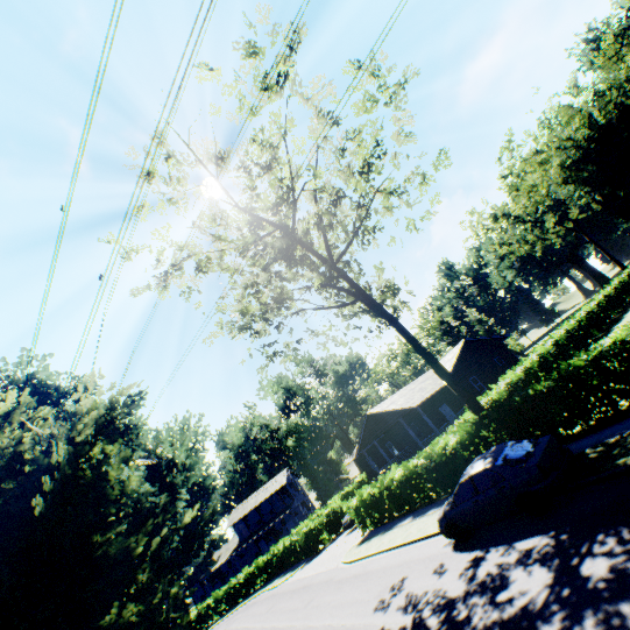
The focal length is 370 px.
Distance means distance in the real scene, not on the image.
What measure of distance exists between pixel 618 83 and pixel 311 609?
52.4 meters

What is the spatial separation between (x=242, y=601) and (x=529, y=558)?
39897 millimetres

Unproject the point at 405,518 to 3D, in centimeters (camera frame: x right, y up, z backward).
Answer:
(485, -1088, -1956)

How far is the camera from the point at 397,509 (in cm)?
2191

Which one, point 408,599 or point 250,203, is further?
point 250,203

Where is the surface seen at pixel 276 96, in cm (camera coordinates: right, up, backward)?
(-171, 977, -1700)

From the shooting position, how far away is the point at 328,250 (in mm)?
21595

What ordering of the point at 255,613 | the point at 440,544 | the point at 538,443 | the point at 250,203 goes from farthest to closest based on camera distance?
the point at 255,613 → the point at 250,203 → the point at 440,544 → the point at 538,443

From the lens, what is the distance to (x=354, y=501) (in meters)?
24.1

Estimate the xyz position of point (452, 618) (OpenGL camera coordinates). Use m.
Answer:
(3.05, -6.75, -8.07)

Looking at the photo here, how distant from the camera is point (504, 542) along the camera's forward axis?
9.65m

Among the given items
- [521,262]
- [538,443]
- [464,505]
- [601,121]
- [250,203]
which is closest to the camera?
[538,443]

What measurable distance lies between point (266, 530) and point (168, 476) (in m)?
24.1

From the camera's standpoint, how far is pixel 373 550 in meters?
18.3

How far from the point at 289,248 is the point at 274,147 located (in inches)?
242

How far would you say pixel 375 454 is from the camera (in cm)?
4352

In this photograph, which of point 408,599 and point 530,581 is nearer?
point 530,581

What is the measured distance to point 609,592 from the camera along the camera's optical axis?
5.70m

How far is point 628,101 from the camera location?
120ft

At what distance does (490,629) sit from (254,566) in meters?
39.8

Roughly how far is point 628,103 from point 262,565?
58.6 meters

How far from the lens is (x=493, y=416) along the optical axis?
14606 millimetres

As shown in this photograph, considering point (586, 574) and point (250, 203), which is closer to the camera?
point (586, 574)
